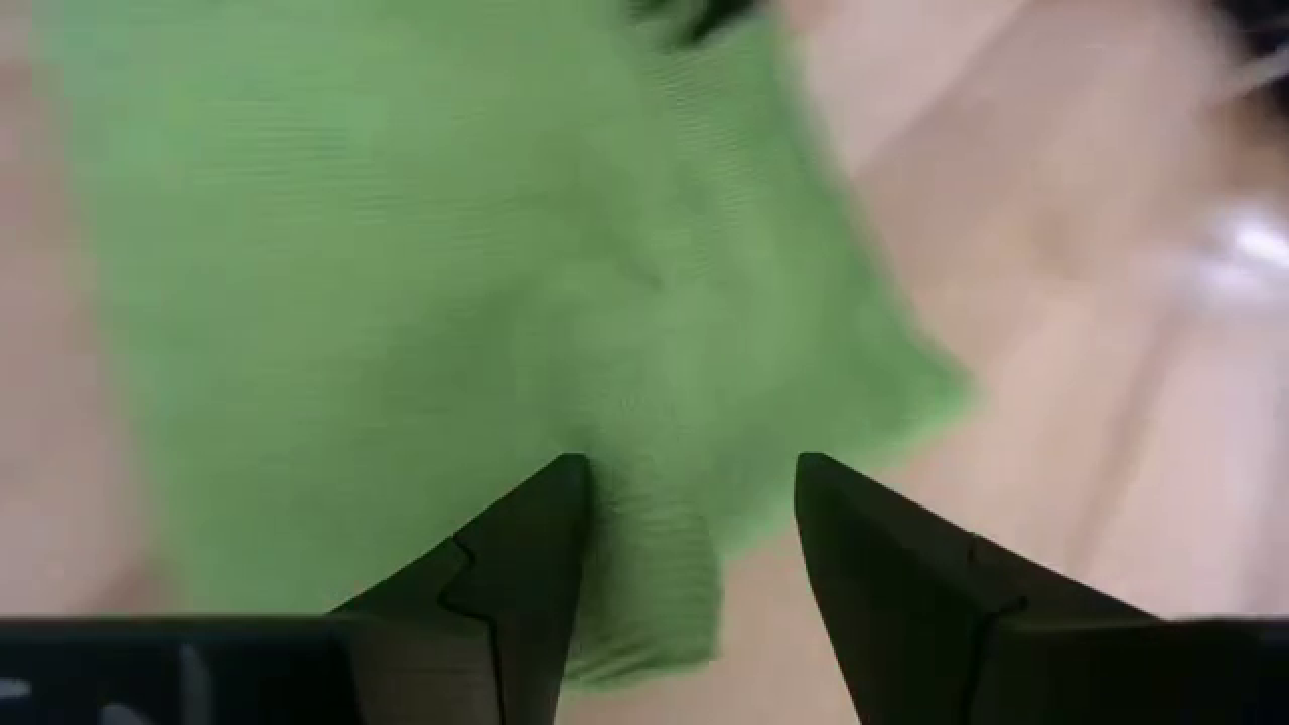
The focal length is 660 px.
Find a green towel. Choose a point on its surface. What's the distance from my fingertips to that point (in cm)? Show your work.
Where the fingertips would meet: at (702, 479), depth ≈ 10.9 cm
Green towel: at (472, 230), depth ≈ 14.7 cm
Ahead = object depth - fingertip depth = 14.7 - 10.9 = 3.8 cm
Right of the fingertips ≈ -4.8 cm
Down from the fingertips ≈ -4.9 cm
Straight-line distance = √(ahead² + right² + down²) = √(3.8² + (-4.8)² + (-4.9)²) = 7.8 cm
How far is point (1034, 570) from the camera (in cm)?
6.7
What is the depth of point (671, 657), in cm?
14.6
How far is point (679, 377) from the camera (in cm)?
16.0
